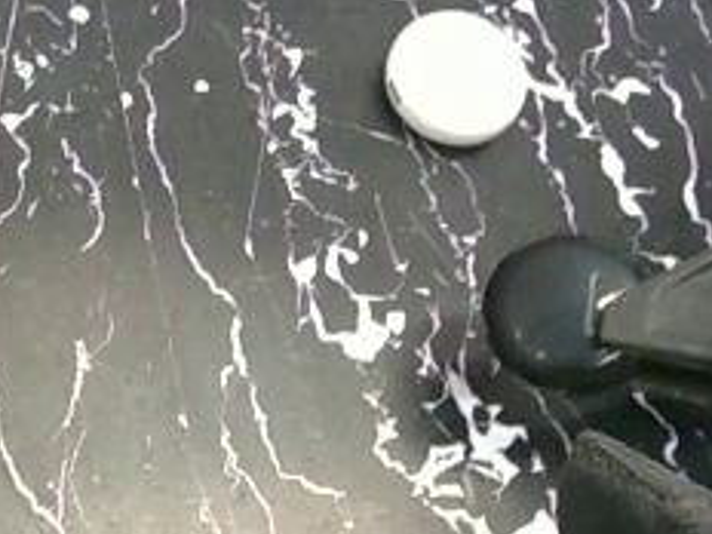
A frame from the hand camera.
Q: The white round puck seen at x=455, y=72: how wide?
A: 4.9 cm
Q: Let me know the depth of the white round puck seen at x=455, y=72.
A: 41.6 cm
